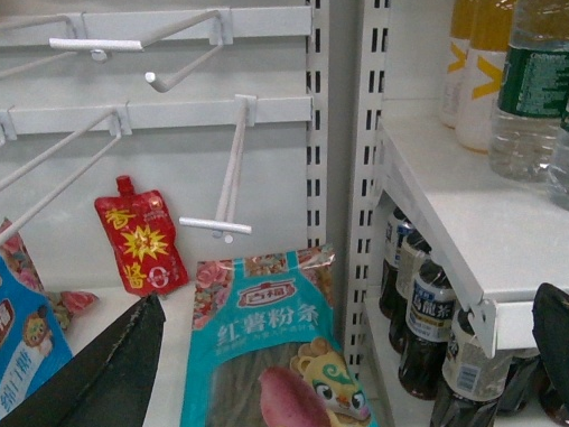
Which has the larger depth value, point <428, 229> or the teal sweet-potato noodle pack at pixel <273, 371>? Reply in plain English. -> the teal sweet-potato noodle pack at pixel <273, 371>
Point <422, 0> and point <63, 387>: which one is nearer to the camera? Reply in plain English. -> Going with point <63, 387>.
How far away does point <305, 149> sit from the point where this was shot? Reply in plain English. -> The camera is 58.9 centimeters from point <305, 149>.
point <281, 40> further from lens than point <139, 229>
Return a boolean. -> False
In this picture, how far from the camera is point <91, 304>? Reply in plain English. -> Somewhere near 63.4 centimeters.
How far would I have to move to get from point <139, 229> to point <91, 304> in a straight line? Reply in plain English. -> Roughly 13.2 centimeters.
